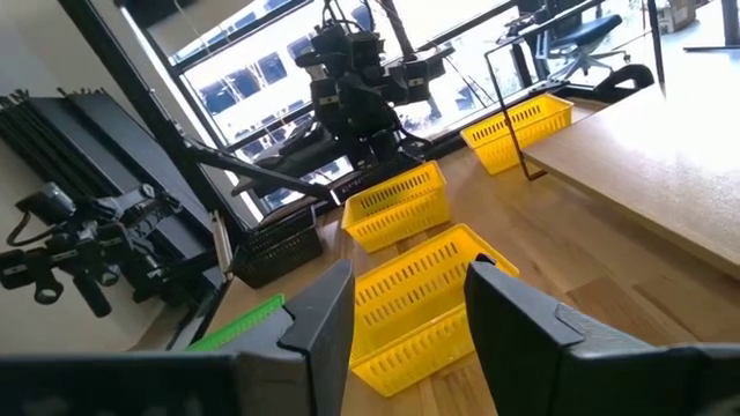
- How far back from the lens is the surface at (368,60), in cm? Number only.
= 58.6
- What's the camera depth reading for the surface at (354,173), in cm? Number only.
= 77.5
- need distance the surface at (297,303) to the surface at (81,213)
Answer in cm. Number only.
= 80.4
- How much further from the lens than the surface at (199,372) is the surface at (81,213), in cm? Number only.
= 64.8
- Find the distance between the surface at (702,39) and the camera. Answer in cm. Number only.
= 300.4
- Is the distance from the camera to the surface at (297,303) smaller than the distance from the camera to the surface at (331,255)? Return a boolean.
= true
- How far is the surface at (354,173) to the surface at (702,39), in cm? Number only.
= 372.4
